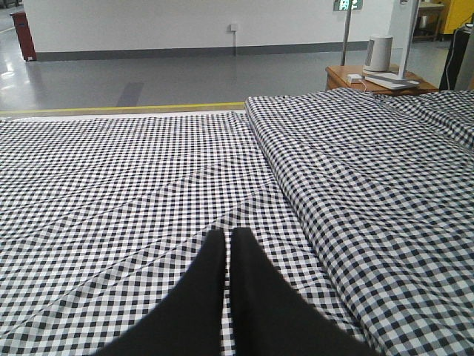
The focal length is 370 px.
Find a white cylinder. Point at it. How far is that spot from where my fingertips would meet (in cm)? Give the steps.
Where the fingertips would meet: pixel (229, 253), depth ~ 12.0 cm
White cylinder: pixel (379, 51), depth ~ 189.9 cm
Forward = object depth - fingertip depth = 189.9 - 12.0 = 177.9 cm
Right of the fingertips ~ 77.5 cm
Down from the fingertips ~ -59.6 cm
Distance = sqrt(forward**2 + right**2 + down**2) = sqrt(177.9**2 + 77.5**2 + (-59.6)**2) = 203.0 cm
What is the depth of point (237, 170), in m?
1.069
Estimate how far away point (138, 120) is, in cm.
145.1
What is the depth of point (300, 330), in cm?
6.5
